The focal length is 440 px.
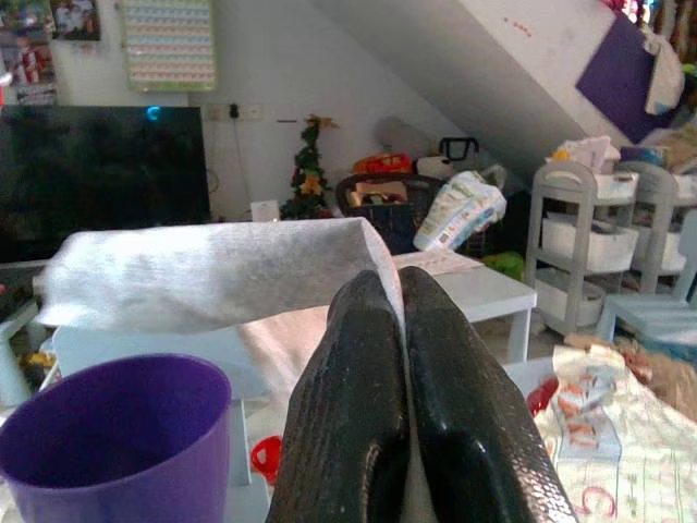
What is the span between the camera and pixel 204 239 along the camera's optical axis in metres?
0.103

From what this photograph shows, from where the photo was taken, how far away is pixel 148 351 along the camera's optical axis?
2.611 feet

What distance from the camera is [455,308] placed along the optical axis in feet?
0.247

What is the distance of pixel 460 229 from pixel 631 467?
1.484 meters

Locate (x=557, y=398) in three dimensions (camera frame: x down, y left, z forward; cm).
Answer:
(8.8, -13.3, 27.6)

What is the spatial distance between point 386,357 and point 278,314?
0.046 metres

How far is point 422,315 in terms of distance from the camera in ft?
0.238

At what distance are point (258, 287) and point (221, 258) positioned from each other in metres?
0.011

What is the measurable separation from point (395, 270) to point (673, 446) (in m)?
0.241

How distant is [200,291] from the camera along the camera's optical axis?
10.4cm

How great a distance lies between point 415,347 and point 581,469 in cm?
23.3

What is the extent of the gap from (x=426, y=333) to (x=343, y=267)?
0.029 m

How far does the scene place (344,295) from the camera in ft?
0.261

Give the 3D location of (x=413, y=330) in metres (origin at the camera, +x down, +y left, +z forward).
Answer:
(0.011, -0.011, 0.071)

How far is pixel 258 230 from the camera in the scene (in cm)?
10.0

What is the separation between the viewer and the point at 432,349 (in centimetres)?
6.6

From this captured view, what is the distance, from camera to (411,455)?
6.1cm

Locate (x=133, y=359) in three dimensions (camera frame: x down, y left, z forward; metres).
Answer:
(0.161, 0.342, 0.708)
